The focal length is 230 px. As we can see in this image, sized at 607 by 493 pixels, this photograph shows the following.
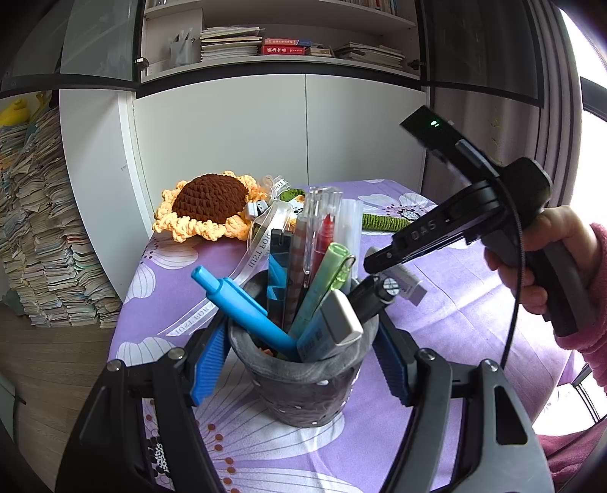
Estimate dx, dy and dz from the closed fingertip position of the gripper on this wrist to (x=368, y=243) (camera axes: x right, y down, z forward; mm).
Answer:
(94, -41, 201)

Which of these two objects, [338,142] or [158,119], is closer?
[158,119]

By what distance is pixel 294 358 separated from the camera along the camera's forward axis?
0.104 metres

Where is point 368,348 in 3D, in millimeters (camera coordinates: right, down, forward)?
(26, 41, 86)

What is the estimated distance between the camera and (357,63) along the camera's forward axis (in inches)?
23.28

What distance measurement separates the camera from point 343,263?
9.7cm

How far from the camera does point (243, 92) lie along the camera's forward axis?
540 mm

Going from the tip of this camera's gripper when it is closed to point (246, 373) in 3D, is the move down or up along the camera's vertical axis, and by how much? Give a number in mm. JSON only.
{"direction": "down", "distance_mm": 69}

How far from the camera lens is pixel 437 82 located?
617 mm

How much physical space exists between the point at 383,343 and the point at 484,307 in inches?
8.46

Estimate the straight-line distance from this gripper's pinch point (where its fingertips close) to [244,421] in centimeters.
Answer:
10.3

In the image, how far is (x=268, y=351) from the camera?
0.104 meters

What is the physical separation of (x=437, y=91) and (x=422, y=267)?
3.005 feet

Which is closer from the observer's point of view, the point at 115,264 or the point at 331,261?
the point at 331,261

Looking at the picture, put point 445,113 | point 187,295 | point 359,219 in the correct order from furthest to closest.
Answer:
1. point 445,113
2. point 187,295
3. point 359,219

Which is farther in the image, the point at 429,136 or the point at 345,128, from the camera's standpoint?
the point at 345,128

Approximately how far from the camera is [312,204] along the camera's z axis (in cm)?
10.1

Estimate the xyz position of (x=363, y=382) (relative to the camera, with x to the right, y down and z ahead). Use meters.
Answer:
(0.047, 0.108, 0.159)

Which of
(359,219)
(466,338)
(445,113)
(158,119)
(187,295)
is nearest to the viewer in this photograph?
(359,219)

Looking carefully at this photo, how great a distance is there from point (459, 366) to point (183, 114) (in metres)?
0.735

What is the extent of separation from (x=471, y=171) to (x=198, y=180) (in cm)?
36.3

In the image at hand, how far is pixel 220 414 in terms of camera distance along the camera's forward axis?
134 millimetres

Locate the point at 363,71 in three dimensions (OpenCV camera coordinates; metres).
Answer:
(0.203, -0.611, 0.617)

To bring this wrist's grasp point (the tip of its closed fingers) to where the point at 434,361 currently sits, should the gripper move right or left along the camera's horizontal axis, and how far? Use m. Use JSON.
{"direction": "right", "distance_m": 0.047}

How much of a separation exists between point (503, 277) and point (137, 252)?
0.834 m

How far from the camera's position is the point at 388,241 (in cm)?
33.8

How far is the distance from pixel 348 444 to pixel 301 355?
0.310ft
